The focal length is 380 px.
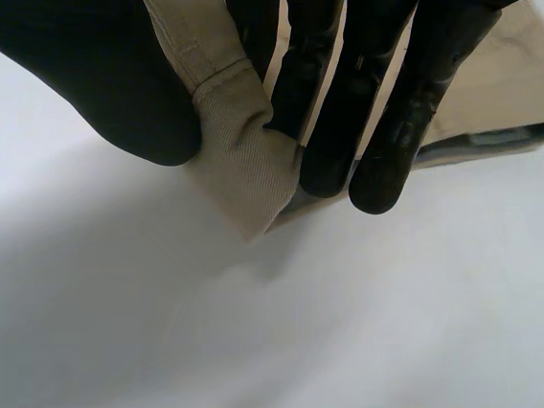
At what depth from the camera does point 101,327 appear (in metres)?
0.161

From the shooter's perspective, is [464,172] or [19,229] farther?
[464,172]

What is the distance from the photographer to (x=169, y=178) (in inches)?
7.47

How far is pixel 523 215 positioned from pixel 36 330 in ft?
1.056

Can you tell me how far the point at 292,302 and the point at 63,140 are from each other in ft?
0.453

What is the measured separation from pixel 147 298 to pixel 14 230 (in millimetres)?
65

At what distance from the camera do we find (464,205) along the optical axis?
0.266 metres

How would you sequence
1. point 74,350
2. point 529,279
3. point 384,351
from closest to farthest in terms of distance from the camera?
point 74,350 → point 384,351 → point 529,279

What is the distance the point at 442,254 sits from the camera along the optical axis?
24.1cm

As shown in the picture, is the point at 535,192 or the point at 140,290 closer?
the point at 140,290

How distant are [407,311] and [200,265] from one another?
4.77 inches

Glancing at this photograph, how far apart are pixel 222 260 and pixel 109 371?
69mm

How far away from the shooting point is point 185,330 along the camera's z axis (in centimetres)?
17.1

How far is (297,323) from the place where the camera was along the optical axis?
0.191 m

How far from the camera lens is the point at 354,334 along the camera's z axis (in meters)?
0.201

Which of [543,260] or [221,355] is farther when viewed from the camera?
[543,260]

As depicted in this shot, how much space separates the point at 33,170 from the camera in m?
0.170

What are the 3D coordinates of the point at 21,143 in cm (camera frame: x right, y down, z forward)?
(-11.7, -2.9, 17.1)

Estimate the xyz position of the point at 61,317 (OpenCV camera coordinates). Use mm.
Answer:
(-90, 49, 157)

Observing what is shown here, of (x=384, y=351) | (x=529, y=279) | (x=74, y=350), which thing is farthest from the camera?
(x=529, y=279)

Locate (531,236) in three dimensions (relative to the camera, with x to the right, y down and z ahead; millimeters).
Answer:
(192, 24, 284)

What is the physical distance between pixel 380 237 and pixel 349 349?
0.221ft

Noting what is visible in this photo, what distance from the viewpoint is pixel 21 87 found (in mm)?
179
